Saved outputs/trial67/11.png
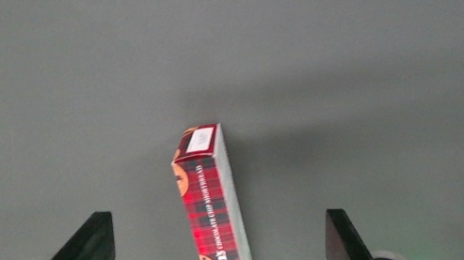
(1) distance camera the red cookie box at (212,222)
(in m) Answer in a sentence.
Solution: Relative to the camera, the red cookie box at (212,222) sits at a depth of 0.390 meters.
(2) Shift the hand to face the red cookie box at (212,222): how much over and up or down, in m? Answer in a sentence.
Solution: In the plane perpendicular to the gripper's axis, the tool must move to align with the red cookie box at (212,222) by 0.020 meters left and 0.120 meters down.
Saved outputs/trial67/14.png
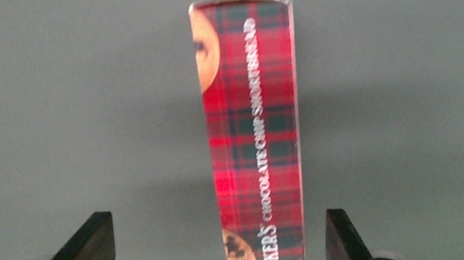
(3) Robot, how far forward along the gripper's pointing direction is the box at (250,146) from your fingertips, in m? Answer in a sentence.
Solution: To be level with the box at (250,146), the gripper must still advance 0.015 meters.
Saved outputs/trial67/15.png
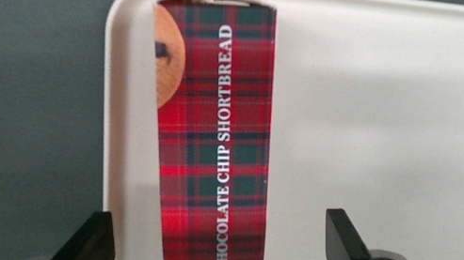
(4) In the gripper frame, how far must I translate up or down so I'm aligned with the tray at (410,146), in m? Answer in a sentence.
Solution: To bring the jaws onto the tray at (410,146) vertically in the wrist view, the gripper should travel 0.014 meters up.
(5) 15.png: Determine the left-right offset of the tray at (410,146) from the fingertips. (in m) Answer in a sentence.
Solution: The left/right gap between the gripper fingers and the tray at (410,146) measures 0.110 meters right.
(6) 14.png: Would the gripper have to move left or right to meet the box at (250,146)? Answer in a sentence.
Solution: To line up with the box at (250,146), the gripper must shift right.
